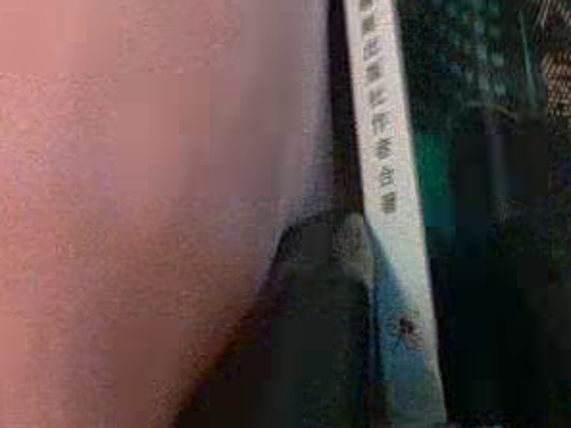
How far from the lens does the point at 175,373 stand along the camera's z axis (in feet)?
0.232

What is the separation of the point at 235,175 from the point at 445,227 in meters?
0.029

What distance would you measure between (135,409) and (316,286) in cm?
1.8

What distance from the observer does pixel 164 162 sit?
7.4cm

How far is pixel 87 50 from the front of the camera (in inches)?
2.73

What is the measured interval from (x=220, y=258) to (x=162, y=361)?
1.2cm

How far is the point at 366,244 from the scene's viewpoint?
3.22 inches

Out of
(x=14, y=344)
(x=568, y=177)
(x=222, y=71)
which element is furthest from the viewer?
(x=568, y=177)

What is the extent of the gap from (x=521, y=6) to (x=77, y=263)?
0.088 meters

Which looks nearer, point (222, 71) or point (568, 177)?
point (222, 71)

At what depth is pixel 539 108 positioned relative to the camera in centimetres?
11.6

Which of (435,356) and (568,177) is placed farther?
(568,177)

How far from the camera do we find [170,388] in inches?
2.75

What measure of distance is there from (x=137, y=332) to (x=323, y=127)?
46mm

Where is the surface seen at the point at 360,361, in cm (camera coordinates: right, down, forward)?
(0.6, 1.3, 6.7)

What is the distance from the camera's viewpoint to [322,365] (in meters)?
0.065

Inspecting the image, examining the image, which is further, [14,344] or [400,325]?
[400,325]

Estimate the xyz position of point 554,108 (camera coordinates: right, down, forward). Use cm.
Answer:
(4.1, -1.6, 11.6)

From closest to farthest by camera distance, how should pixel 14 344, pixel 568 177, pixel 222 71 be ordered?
pixel 14 344 < pixel 222 71 < pixel 568 177

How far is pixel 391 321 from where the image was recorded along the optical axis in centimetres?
9.2

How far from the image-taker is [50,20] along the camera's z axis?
2.71 inches

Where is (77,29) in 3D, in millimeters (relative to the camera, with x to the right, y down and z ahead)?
(-18, -16, 69)
